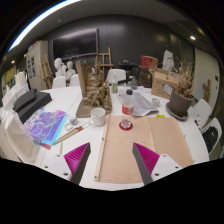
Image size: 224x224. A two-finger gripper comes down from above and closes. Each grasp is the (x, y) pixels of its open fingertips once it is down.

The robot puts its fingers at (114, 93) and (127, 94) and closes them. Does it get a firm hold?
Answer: No

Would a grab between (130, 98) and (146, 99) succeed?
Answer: No

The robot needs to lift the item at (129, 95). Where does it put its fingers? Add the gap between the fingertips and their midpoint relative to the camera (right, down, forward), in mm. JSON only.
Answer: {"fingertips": [[121, 96], [137, 96]], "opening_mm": 76, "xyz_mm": [80, -72, 408]}

